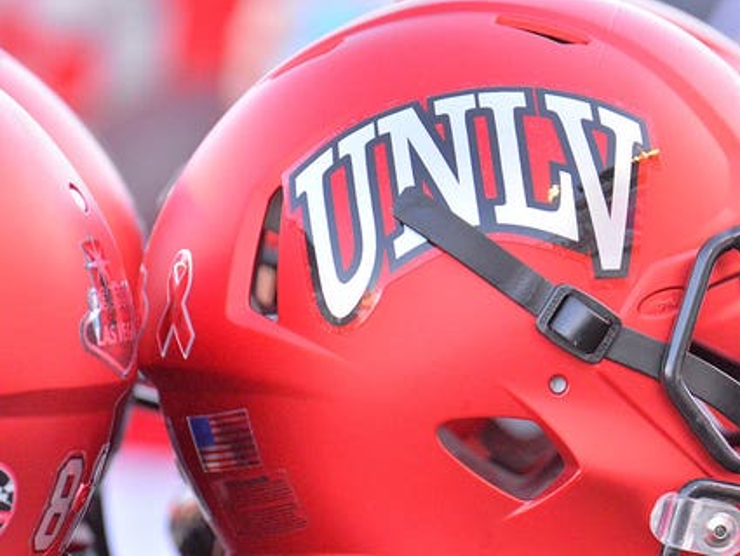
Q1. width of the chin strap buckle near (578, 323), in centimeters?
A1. 3.2

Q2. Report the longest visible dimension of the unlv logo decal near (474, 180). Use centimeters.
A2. 14.5

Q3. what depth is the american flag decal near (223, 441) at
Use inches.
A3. 43.9

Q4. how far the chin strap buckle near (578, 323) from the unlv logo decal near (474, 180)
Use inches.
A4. 2.8

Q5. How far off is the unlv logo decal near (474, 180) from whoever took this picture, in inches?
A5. 42.4

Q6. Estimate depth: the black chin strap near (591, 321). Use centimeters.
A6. 107.1

